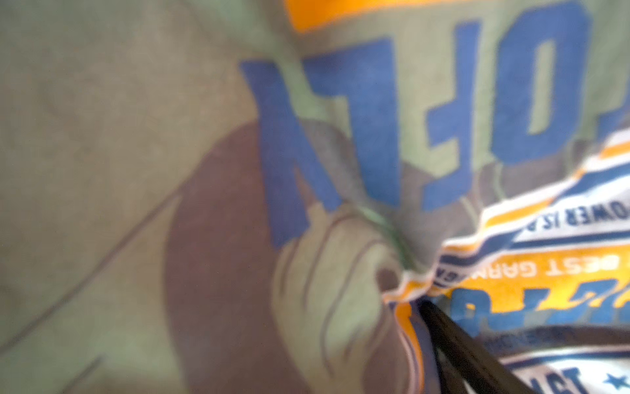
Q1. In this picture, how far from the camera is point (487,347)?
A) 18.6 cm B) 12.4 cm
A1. B

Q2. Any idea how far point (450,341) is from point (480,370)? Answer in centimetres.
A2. 1.2 cm.

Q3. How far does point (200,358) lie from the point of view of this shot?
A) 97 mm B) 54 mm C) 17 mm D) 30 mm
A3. B

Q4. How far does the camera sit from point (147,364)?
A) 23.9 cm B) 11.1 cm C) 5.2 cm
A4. C

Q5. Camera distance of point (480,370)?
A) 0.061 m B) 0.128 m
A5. A

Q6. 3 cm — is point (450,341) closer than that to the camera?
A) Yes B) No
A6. B

